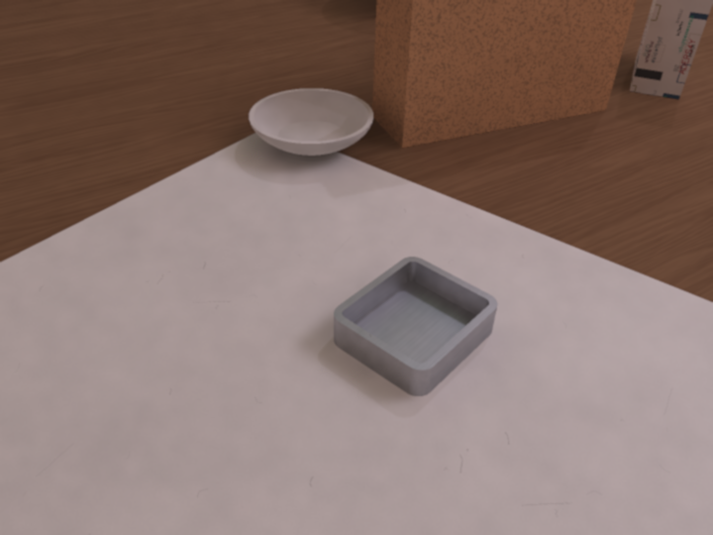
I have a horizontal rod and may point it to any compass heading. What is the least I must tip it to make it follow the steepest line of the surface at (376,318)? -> about 0 deg
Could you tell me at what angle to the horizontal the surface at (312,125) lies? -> about 1 deg
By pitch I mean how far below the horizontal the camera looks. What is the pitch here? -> about 39 deg
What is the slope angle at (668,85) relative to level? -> about 90 deg
